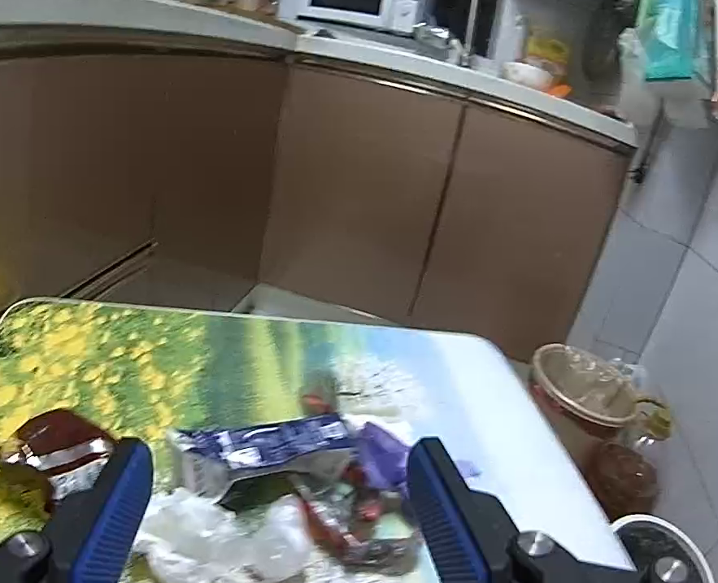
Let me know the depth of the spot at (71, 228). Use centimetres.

53.6cm

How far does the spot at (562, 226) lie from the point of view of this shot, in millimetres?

1216mm

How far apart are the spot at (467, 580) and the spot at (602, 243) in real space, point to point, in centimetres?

130.6cm

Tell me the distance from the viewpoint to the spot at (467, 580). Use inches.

3.0in

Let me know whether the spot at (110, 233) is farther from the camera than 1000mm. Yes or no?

No

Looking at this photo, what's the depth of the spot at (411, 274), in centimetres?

134.3cm

